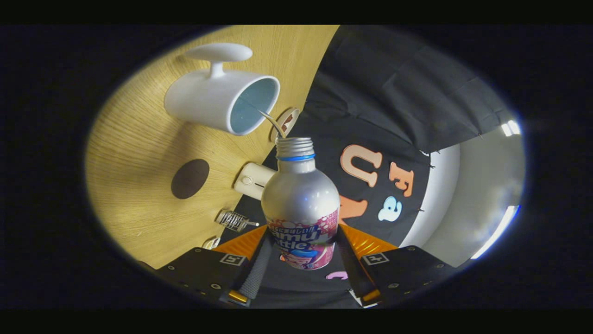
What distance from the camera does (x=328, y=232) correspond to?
116mm

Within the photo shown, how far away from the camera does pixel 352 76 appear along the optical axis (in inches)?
23.21

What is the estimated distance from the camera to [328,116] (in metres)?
0.863

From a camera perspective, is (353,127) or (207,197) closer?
(207,197)

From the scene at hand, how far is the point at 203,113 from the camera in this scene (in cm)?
9.5

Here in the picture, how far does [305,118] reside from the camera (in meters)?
0.889

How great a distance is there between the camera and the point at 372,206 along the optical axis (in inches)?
33.74

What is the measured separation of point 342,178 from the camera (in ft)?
2.855

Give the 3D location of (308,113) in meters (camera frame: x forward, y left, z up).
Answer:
(0.879, -0.048, 0.426)

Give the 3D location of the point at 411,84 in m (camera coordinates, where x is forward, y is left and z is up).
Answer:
(0.468, -0.547, 0.504)

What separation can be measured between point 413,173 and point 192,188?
125.5cm

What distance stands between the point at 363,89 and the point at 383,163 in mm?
554

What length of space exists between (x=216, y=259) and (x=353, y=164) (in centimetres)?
90.9

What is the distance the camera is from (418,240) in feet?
3.588

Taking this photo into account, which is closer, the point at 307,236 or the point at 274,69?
the point at 307,236

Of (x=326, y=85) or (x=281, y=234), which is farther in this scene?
(x=326, y=85)

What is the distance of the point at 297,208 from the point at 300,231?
23 millimetres

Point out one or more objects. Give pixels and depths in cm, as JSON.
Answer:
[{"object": "bottle", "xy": [301, 199], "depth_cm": 10.2}, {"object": "printed label", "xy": [303, 232], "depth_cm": 10.7}]
